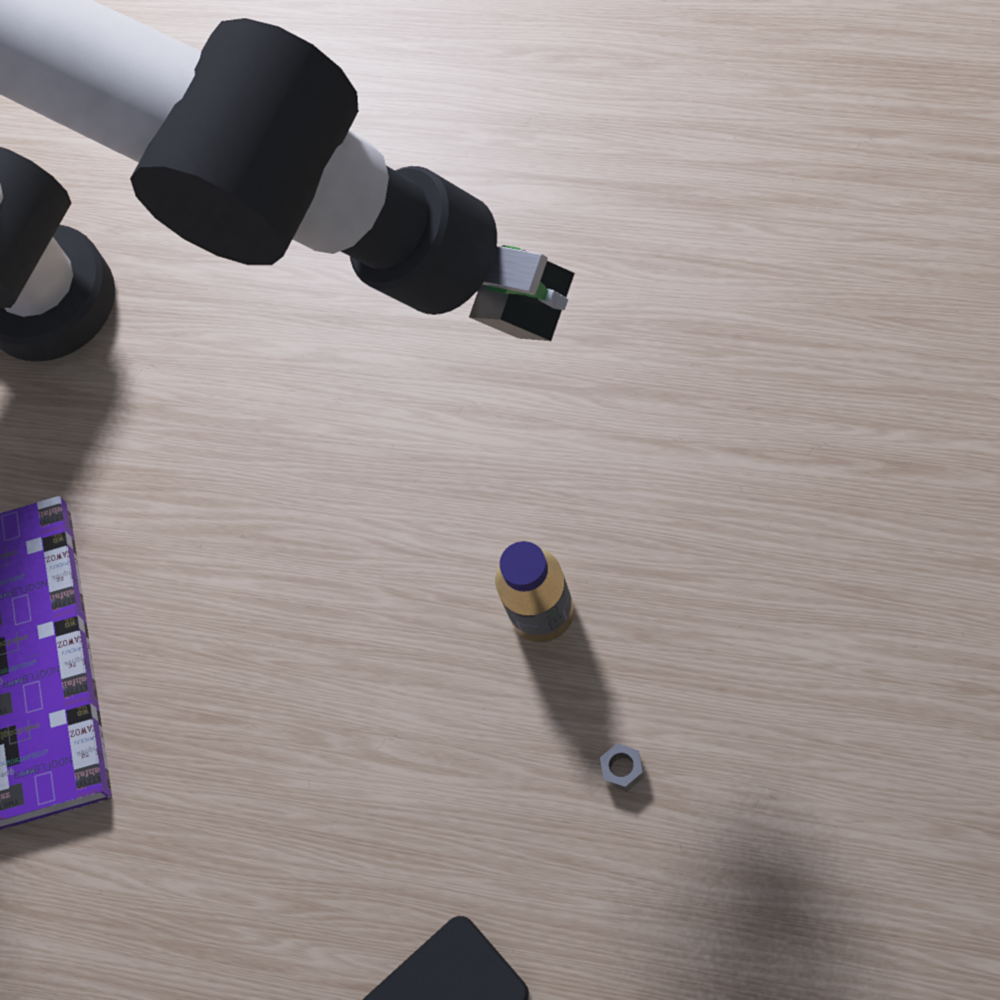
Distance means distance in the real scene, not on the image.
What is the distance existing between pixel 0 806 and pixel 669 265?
24.02 inches

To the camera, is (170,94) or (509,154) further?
(509,154)

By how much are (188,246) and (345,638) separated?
35.9 centimetres

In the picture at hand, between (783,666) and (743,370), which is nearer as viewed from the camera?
(783,666)

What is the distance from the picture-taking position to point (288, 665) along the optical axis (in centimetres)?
125.7

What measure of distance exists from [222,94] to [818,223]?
604 mm

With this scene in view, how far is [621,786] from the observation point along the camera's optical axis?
1.17m

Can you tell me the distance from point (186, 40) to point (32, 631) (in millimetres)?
525

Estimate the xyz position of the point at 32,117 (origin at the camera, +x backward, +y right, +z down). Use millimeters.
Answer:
(-1489, -385, -315)

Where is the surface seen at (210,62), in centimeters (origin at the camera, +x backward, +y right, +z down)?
(-86.2, -13.8, -20.8)

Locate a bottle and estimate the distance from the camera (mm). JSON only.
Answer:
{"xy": [534, 592], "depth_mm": 1168}

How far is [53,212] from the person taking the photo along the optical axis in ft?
4.28

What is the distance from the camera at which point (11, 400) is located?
1381 millimetres

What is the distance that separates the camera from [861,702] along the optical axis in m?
1.18

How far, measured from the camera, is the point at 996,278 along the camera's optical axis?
4.228 feet

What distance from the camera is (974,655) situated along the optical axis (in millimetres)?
1182

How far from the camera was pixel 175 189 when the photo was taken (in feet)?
2.81

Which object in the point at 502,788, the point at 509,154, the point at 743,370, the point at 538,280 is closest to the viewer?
the point at 538,280
